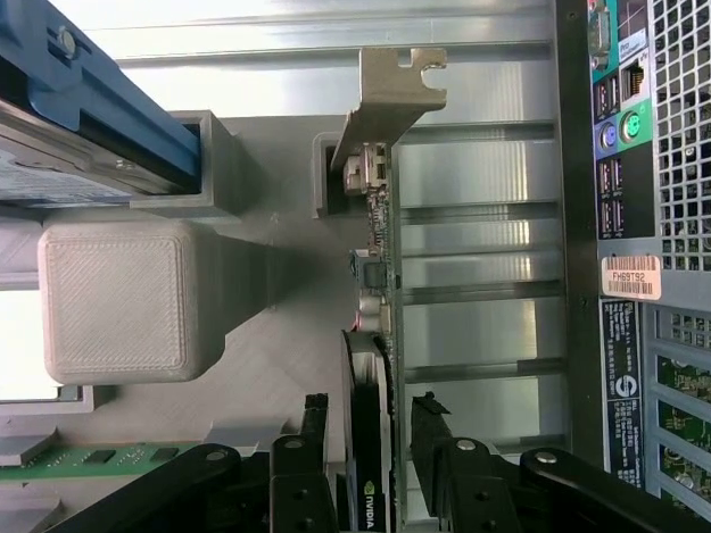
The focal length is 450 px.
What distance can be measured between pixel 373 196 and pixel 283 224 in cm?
8.3

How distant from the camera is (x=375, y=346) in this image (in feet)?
0.48

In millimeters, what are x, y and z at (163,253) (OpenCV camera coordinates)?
(-32, -2, 74)

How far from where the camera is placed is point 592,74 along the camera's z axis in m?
0.20

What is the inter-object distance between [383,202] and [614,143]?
0.12m

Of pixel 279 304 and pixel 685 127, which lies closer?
pixel 685 127

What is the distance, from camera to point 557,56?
206 millimetres

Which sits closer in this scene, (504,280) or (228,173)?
(228,173)

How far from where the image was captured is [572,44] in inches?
8.05

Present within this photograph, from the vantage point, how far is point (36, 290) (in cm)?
19.7

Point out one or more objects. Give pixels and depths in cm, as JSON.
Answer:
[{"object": "computer case", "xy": [631, 221], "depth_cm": 18.4}, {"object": "upright hard drive", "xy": [68, 164], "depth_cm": 12.2}, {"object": "gpu", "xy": [374, 236], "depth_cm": 14.7}]

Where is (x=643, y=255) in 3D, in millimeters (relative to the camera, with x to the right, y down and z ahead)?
(115, -5, 178)

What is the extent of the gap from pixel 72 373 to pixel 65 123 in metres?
0.05

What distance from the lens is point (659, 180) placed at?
16.7 centimetres

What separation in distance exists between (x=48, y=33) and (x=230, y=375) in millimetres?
165

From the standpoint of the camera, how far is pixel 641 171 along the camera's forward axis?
17.7 cm

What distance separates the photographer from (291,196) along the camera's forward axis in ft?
0.71

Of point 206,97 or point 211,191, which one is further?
point 206,97
